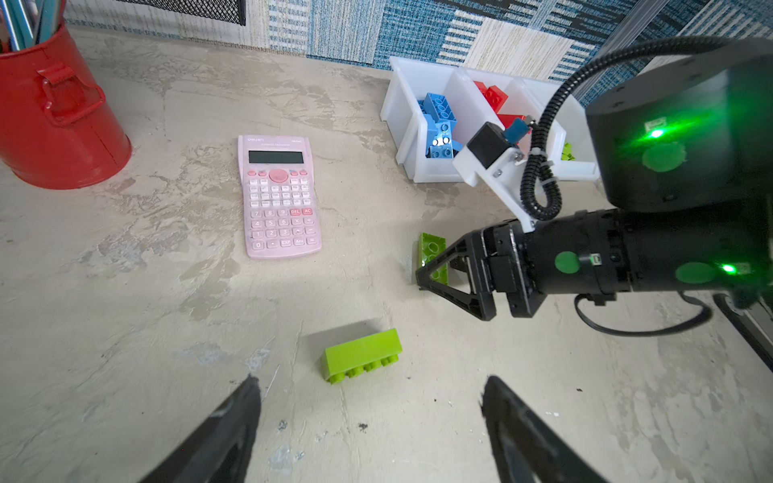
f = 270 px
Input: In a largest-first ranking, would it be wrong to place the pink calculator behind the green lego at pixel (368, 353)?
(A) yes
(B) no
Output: A
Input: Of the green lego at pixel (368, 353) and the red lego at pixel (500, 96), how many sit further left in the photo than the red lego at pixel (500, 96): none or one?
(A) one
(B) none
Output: A
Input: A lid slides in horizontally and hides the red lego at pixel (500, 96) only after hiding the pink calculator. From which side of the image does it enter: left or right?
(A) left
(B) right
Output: A
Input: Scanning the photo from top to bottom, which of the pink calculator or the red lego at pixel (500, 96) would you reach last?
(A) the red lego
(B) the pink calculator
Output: B
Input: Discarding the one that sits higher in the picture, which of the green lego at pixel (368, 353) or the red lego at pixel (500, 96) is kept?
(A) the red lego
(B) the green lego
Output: B
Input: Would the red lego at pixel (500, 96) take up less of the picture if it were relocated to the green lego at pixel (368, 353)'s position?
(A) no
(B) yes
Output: A
